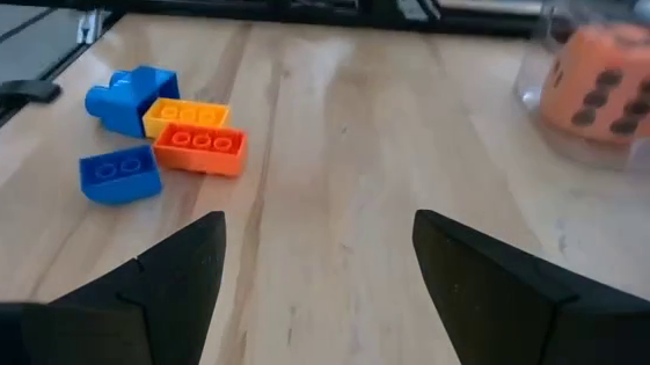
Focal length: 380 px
Operator: From the gripper's fingertips, which is farther away: the yellow brick located at (181, 111) or the blue block located at (119, 175)?
Robot: The yellow brick.
Operator: If we want the gripper closer to the orange brick located at (196, 148), do we nudge it right or left?
Robot: Left.
